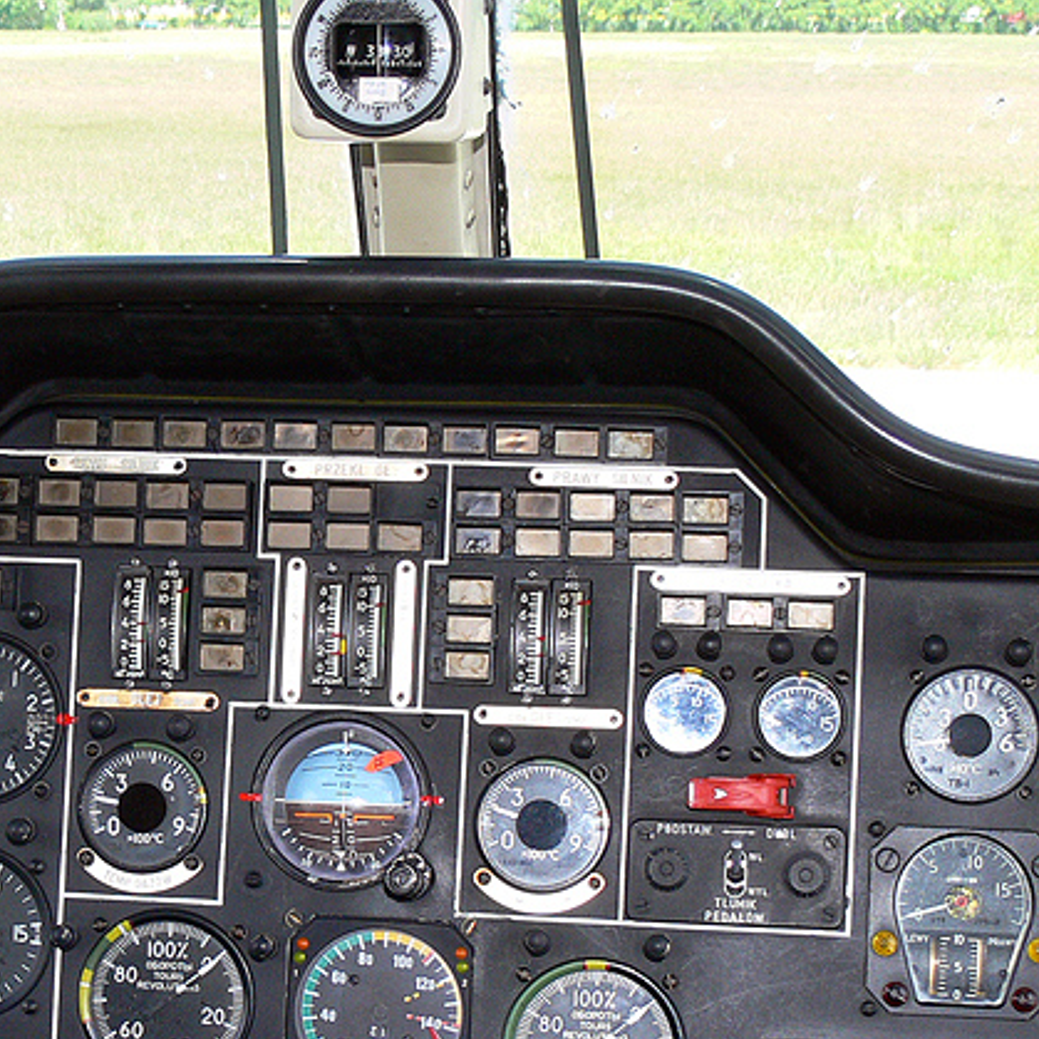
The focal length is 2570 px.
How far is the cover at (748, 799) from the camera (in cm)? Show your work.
Edge pixels: (689, 796), (793, 796)
Real size: about 4.5 cm
Size in pixels = 793 - 689 = 104 px
Distance = focal length * real size / size in pixels = 2570 * 4.5 / 104 = 111.2 cm
